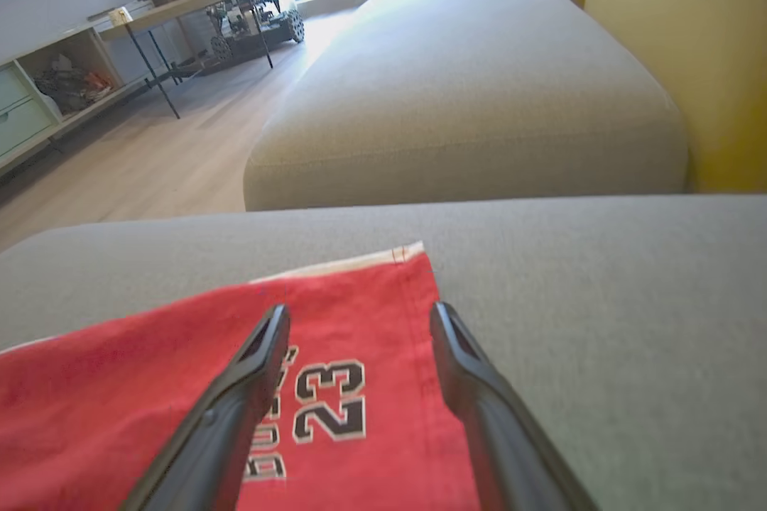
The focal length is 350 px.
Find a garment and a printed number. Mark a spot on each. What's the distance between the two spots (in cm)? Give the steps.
Garment: at (35, 426), depth ≈ 15.3 cm
Printed number: at (344, 428), depth ≈ 13.2 cm
Gap in the image plane ≈ 14.1 cm
Depth gap = 15.3 − 13.2 = 2.1 cm
Total distance = √(gap in the image plane² + depth gap²) = √(14.1² + 2.1²) = 14.3 cm
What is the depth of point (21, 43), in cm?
187.3
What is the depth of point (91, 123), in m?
2.342
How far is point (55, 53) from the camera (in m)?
2.003
